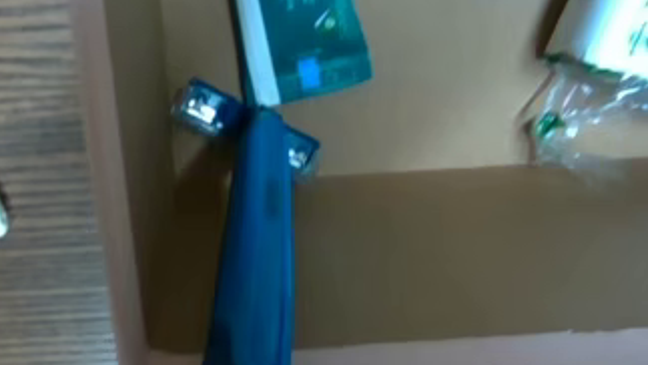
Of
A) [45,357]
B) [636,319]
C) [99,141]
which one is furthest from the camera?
[45,357]

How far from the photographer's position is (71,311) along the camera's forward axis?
0.632 feet

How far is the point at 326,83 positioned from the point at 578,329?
9.0 cm

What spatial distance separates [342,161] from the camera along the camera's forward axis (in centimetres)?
18.8

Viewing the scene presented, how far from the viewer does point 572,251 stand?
140 millimetres

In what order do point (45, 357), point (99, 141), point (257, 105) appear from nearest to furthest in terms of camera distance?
point (99, 141)
point (257, 105)
point (45, 357)

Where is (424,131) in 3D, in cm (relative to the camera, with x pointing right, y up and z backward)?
(2.7, 1.4, -19.0)

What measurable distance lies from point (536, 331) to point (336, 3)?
9.5 centimetres

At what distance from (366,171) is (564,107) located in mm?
56

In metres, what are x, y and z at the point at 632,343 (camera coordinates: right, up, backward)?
(0.047, -0.025, -0.109)

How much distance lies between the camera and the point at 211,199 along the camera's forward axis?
167 millimetres

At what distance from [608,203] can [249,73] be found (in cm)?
9.3

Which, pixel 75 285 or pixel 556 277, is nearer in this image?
pixel 556 277

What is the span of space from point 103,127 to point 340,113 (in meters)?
0.11

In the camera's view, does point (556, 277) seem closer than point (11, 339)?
Yes

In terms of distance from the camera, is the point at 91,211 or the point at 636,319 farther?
the point at 91,211

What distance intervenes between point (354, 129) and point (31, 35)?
0.09 m

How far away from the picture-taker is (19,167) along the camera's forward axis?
0.580ft

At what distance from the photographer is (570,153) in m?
0.19

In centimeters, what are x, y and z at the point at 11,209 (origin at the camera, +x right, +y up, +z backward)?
(-9.2, -0.8, -18.0)

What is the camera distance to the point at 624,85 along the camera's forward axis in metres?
0.17

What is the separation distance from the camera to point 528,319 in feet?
0.37

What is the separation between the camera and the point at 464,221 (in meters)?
0.15
